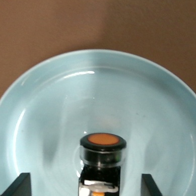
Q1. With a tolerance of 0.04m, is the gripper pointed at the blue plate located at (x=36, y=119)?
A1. no

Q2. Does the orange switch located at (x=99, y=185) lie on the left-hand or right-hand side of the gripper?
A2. Right, that's it.

